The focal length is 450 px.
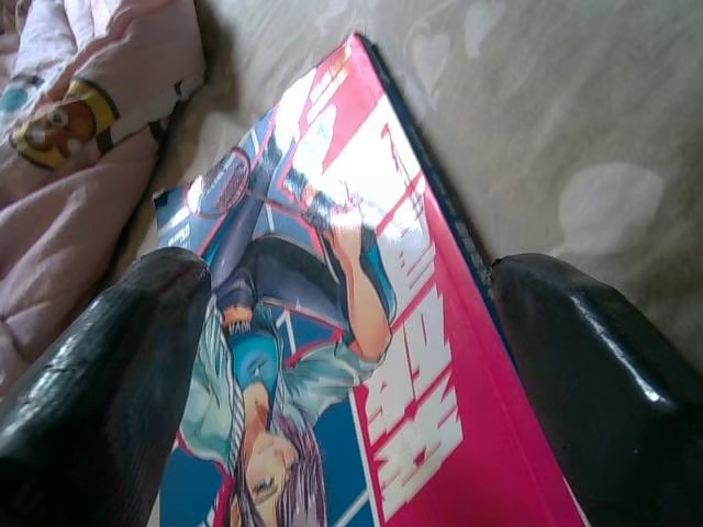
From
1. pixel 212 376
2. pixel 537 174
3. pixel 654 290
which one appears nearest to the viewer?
pixel 654 290

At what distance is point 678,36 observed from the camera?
101 millimetres

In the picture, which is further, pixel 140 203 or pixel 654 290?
pixel 140 203

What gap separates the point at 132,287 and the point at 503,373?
8.6 cm

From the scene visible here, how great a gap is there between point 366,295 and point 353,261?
0.048ft

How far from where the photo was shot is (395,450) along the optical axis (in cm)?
12.1

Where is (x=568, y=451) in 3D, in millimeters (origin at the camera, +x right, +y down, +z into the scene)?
(39, 34, 76)

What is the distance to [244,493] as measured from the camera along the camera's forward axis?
15.2 centimetres

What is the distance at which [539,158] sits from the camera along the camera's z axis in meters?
0.12

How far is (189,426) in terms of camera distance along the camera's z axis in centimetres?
18.1

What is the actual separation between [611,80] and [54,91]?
0.32 metres

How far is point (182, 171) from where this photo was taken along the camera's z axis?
289 millimetres

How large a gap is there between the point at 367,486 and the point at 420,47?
0.515 ft

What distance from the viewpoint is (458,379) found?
0.378 ft

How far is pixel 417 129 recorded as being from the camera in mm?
157

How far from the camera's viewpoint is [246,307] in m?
0.18

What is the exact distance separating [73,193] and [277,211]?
182 millimetres

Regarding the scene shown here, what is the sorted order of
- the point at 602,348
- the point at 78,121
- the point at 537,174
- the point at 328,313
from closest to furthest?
1. the point at 602,348
2. the point at 537,174
3. the point at 328,313
4. the point at 78,121

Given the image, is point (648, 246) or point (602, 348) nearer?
point (602, 348)

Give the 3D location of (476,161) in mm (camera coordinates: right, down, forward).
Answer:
(41, -30, 135)

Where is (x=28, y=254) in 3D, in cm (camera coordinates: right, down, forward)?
(-21.4, -0.4, 29.6)

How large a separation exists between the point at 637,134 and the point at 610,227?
23mm
